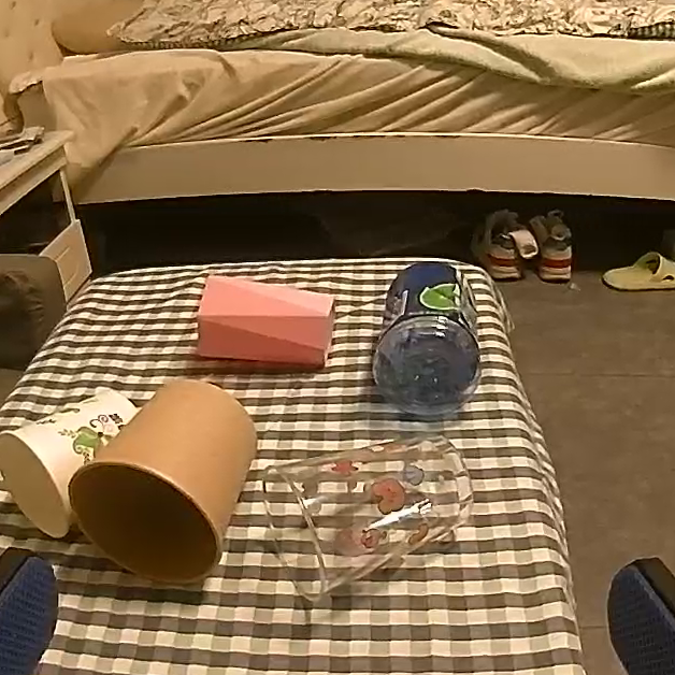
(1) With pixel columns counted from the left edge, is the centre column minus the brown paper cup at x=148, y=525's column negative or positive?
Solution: positive
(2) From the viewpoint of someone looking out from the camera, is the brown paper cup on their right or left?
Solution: left
